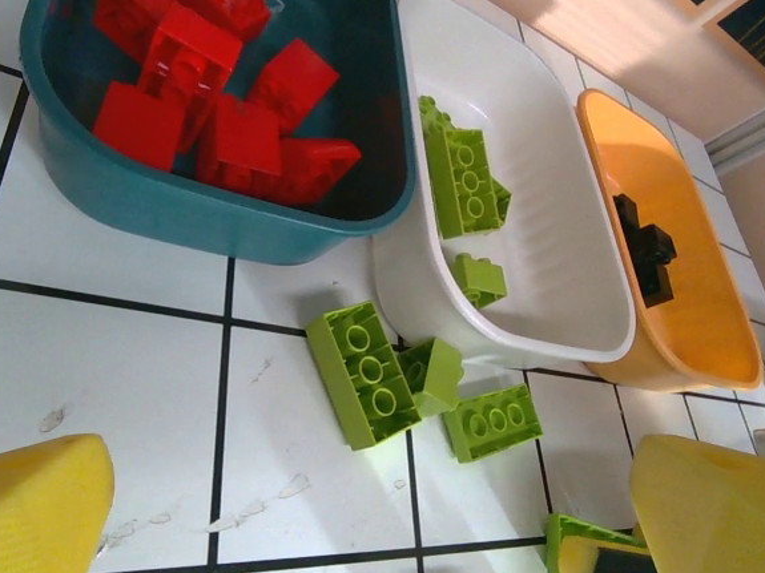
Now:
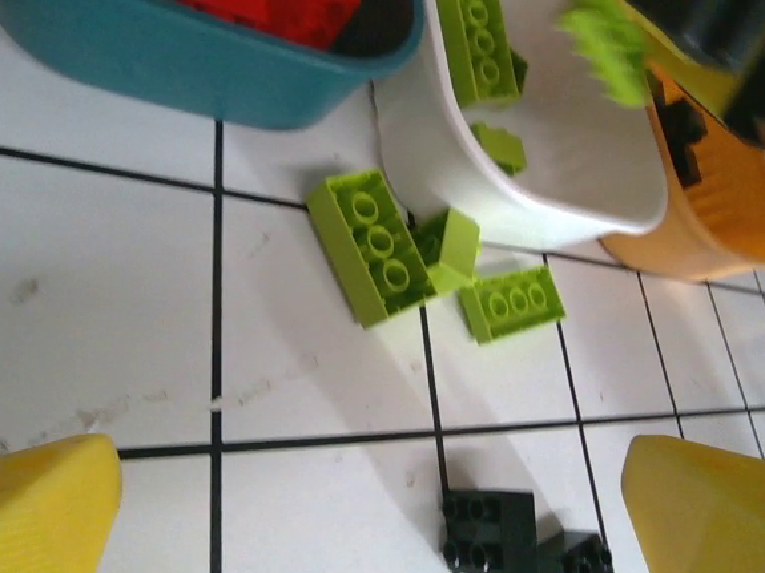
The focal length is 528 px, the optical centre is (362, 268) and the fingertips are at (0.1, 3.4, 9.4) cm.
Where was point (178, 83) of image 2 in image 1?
[198, 232]
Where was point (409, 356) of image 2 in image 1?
[393, 475]
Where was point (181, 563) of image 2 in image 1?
out of view
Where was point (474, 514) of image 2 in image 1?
out of view
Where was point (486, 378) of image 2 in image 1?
[465, 495]
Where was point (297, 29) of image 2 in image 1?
[306, 177]
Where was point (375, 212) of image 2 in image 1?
[367, 342]
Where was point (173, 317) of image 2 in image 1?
[181, 441]
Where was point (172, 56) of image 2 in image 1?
[196, 218]
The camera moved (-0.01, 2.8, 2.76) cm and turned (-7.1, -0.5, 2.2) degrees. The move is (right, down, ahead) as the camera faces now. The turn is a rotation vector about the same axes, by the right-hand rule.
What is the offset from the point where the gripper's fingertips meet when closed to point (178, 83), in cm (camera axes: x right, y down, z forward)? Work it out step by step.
Match in image 1: (198, 232)
Lens distortion: small
With the camera's turn undone = (198, 232) rotated by (7.1, 0.5, -2.2) degrees = (198, 172)
Disparity in y = 172 - 83 = 89 px
Pixels from centre = 172 - 268 = -96 px
Depth = (focal length · move down - pixels from centre · move ahead) / disparity = (528 · 2.8 - (-96) · 2.76) / 89 = (1478.4 - (-264.96)) / 89 = 1743.36 / 89 = 19.6 cm
Right of the camera = (x - centre x) · depth / focal length = (178 - 362) · 19.6 / 528 = -6.8 cm
Down from the camera = (y - centre y) · depth / focal length = (83 - 268) · 19.6 / 528 = -6.9 cm
From the fingertips = (right, down, depth) - fingertips = (-6.8, -6.9, 19.6) - (0.1, 3.4, 9.4) = (-6.9, -10.3, 10.2) cm
Between the fingers? no
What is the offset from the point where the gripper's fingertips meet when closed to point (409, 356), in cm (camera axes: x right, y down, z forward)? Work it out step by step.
Match in image 1: (393, 475)
Lens distortion: small
With the camera's turn undone = (393, 475) rotated by (7.1, 0.5, -2.2) degrees = (403, 401)
Disparity in y = 401 - 356 = 45 px
Pixels from centre = 401 - 268 = 133 px
Depth = (focal length · move down - pixels from centre · move ahead) / disparity = (528 · 2.8 - 133 · 2.76) / 45 = (1478.4 - 367.08) / 45 = 1111.32 / 45 = 24.7 cm
Right of the camera = (x - centre x) · depth / focal length = (409 - 362) · 24.7 / 528 = 2.2 cm
Down from the camera = (y - centre y) · depth / focal length = (356 - 268) · 24.7 / 528 = 4.1 cm
From the fingertips = (right, down, depth) - fingertips = (2.2, 4.1, 24.7) - (0.1, 3.4, 9.4) = (2.1, 0.7, 15.3) cm
Between the fingers? no
